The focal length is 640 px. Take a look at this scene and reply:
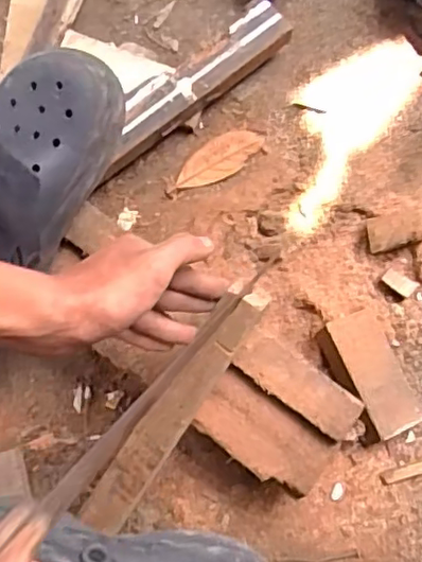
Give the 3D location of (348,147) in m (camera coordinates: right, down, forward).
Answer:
(0.149, -0.145, 0.675)

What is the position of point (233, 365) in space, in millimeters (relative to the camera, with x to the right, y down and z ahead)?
(20, 71, 557)

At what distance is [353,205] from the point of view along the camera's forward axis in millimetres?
665

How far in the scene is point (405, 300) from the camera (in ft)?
2.12

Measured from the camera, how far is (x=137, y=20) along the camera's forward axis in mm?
741

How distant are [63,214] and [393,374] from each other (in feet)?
1.12

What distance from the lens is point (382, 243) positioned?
64.7 cm

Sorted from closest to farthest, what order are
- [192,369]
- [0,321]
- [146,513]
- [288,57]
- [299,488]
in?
[0,321] → [192,369] → [299,488] → [146,513] → [288,57]

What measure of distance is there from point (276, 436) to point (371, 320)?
0.525ft

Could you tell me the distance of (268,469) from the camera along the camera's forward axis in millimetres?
552

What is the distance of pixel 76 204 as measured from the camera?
1.844 ft

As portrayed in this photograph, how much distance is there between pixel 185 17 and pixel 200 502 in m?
0.53

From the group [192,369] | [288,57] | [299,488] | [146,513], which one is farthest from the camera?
[288,57]

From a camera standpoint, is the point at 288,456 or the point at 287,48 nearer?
the point at 288,456

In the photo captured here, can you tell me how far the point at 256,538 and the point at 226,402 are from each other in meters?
0.14

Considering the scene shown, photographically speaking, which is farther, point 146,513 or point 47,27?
point 47,27

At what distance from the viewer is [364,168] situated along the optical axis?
66.7 centimetres

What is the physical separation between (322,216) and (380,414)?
211mm

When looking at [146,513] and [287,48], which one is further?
[287,48]

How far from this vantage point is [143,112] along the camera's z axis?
0.66 m

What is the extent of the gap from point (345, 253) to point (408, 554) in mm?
290

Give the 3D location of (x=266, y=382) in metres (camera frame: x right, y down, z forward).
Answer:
(0.048, 0.085, 0.547)

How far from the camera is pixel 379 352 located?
0.62 meters
